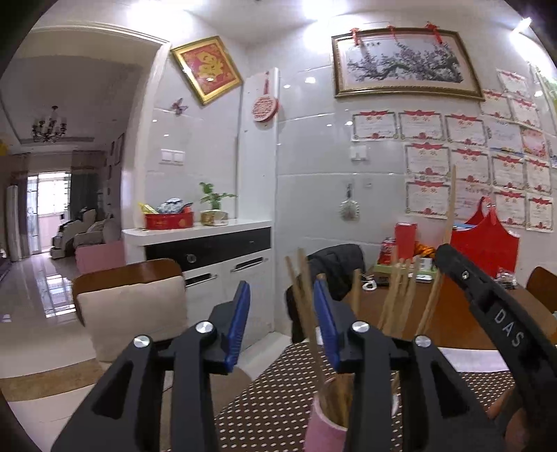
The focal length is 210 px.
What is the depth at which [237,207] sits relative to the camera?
1.642 m

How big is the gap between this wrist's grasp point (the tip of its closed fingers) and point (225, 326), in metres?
0.053

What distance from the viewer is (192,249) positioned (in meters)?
0.963

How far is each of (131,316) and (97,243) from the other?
3.439m

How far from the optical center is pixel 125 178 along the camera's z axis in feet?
3.404

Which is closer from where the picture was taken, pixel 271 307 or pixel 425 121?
pixel 425 121

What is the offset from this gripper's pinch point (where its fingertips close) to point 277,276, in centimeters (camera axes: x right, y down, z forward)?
(-2.2, 28.5, 140.7)

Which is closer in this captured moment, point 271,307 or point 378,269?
point 378,269

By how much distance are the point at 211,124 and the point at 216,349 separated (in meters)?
1.574

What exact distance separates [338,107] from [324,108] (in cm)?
9.7

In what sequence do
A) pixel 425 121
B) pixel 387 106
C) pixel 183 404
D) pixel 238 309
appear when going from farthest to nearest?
pixel 387 106
pixel 425 121
pixel 238 309
pixel 183 404

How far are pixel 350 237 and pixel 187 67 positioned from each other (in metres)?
1.570

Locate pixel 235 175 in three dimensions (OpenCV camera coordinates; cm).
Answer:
(-34.6, -44.8, 160.6)

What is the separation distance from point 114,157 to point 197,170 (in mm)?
3331

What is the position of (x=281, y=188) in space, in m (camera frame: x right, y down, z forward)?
(0.006, -0.299, 1.452)

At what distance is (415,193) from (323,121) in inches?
28.24

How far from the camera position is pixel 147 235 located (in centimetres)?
76.3

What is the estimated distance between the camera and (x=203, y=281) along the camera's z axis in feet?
3.365

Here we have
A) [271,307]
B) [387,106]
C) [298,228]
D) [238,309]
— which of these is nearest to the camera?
[238,309]

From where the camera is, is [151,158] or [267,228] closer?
[151,158]

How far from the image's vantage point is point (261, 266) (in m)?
1.422

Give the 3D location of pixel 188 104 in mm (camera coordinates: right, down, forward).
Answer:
(-608, -855, 1146)

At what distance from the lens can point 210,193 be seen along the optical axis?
1.243 meters

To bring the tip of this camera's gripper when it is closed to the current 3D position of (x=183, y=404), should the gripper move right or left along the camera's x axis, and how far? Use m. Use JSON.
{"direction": "left", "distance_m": 0.027}

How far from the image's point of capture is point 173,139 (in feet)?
3.673

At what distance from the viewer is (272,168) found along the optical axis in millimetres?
1448

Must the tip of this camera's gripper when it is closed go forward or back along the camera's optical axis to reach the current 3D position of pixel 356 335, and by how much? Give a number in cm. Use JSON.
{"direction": "back", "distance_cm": 5.8}
